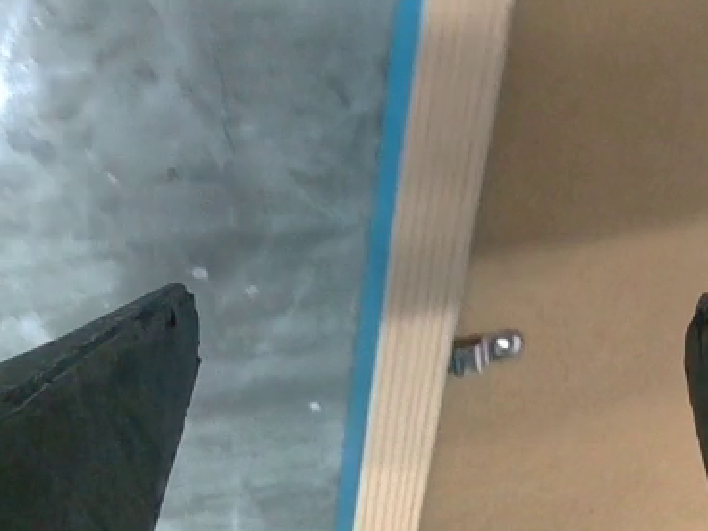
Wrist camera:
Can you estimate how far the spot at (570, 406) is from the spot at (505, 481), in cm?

2.9 cm.

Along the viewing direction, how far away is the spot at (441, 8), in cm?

14.7 cm.

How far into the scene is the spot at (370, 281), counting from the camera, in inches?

7.1 in.

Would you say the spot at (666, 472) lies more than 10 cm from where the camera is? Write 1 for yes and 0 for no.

1

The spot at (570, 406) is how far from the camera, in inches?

8.2 in.

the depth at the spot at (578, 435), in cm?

21.5 cm.

